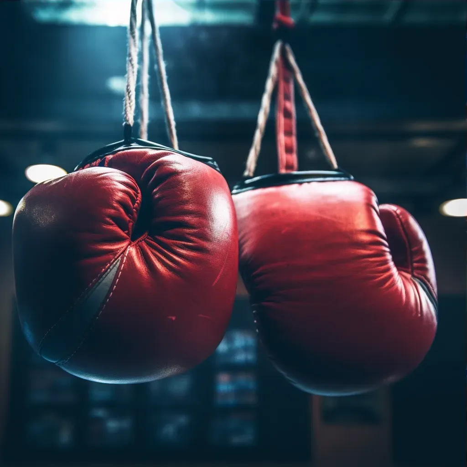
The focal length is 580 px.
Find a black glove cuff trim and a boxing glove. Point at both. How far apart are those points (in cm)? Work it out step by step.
Black glove cuff trim: at (140, 144), depth ≈ 51.9 cm
Boxing glove: at (127, 263), depth ≈ 47.0 cm
Gap across the image ≈ 10.3 cm
Depth gap = 51.9 - 47.0 = 4.9 cm
Straight-line distance = √(gap across the image² + depth gap²) = √(10.3² + 4.9²) = 11.4 cm
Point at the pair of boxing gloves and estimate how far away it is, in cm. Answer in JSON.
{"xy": [186, 255], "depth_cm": 48.0}
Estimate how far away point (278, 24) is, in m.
0.646
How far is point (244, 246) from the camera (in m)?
0.571
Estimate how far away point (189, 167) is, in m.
0.498
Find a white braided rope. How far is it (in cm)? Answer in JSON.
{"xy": [264, 111], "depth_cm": 61.3}
